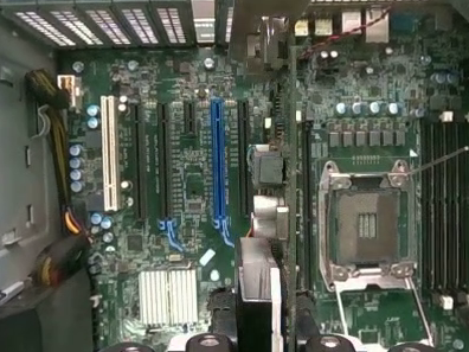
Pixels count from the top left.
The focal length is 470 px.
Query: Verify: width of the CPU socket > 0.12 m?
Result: No
